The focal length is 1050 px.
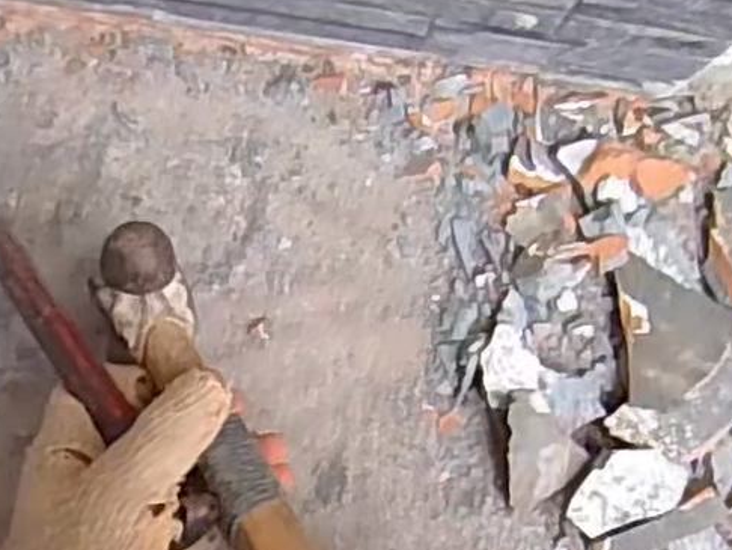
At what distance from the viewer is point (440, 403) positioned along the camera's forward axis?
49.9 cm

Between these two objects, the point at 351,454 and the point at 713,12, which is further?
the point at 351,454

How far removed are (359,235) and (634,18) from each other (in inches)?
6.37

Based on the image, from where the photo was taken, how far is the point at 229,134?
50.3cm

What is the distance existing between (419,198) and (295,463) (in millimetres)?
139

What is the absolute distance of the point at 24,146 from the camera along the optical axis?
495mm

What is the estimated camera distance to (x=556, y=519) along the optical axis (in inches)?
19.50

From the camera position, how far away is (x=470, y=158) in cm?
50.6

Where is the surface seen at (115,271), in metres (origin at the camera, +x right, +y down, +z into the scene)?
(-0.093, -0.001, 0.390)

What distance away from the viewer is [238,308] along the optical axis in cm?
49.4

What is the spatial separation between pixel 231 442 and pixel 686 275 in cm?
24.6

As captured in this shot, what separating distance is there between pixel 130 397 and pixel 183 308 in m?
0.04

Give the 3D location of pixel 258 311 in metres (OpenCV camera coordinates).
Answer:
(-0.051, 0.017, 0.495)

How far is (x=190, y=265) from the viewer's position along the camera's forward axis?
0.49 metres

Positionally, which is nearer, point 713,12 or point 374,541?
point 713,12

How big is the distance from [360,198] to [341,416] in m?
0.10

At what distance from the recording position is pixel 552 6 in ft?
1.37

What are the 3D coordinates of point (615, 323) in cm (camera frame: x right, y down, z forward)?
(12.0, 2.3, 50.5)

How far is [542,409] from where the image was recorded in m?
0.48

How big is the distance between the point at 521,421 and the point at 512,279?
0.07m

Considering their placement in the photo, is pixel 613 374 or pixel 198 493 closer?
pixel 198 493
